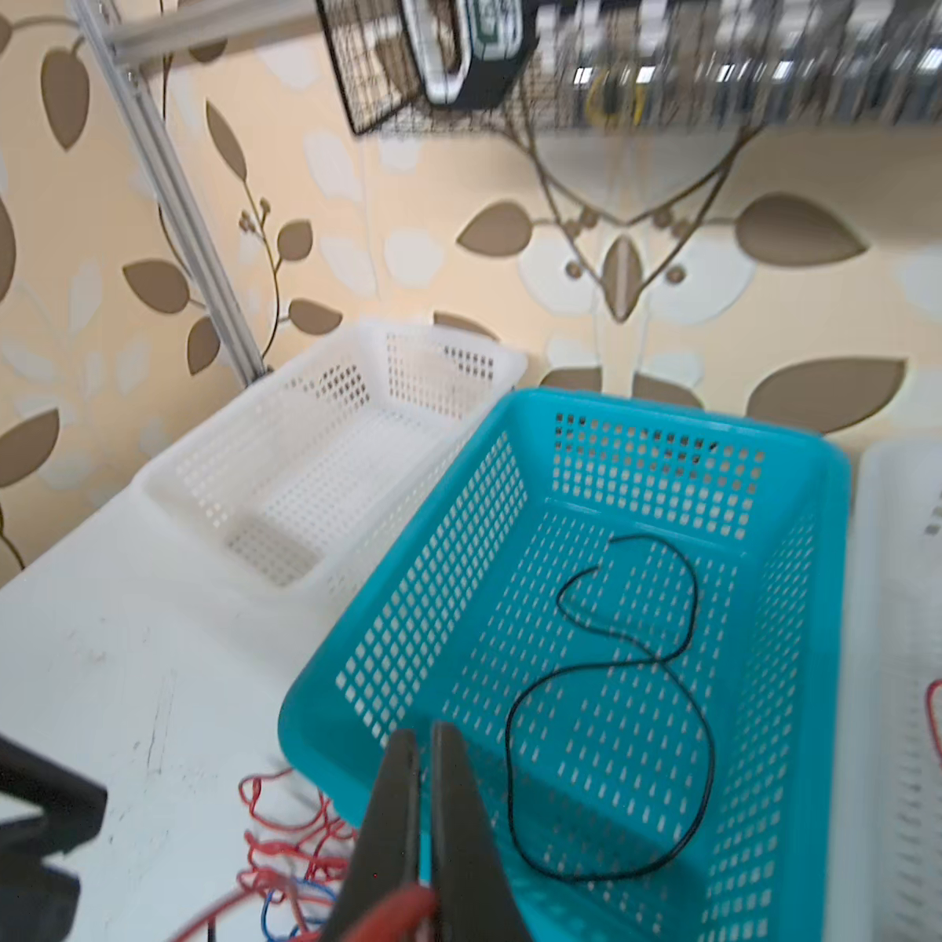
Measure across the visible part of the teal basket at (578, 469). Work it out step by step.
Actual size ≈ 27.7 cm
Edge pixels: (317, 652), (836, 684)
Apparent size = sqrt((836 - 317)^2 + (684 - 652)^2) = 520 px
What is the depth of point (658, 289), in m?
0.466
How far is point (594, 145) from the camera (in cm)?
42.7
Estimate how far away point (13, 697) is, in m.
0.488
